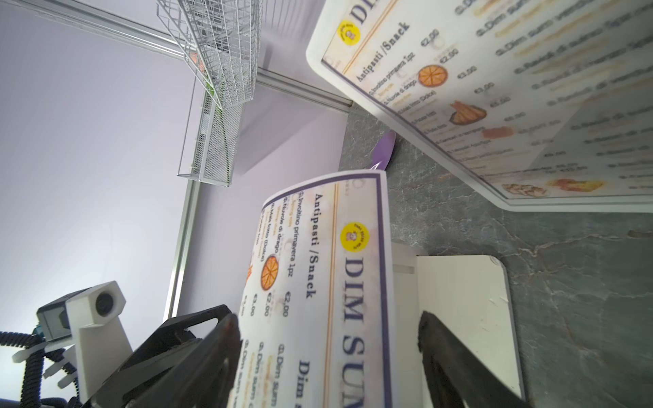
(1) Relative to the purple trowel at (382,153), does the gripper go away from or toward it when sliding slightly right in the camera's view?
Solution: Toward.
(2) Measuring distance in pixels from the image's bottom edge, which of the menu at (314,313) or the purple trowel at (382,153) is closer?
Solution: The menu.
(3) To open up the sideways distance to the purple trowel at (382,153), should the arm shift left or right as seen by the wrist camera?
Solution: Left.
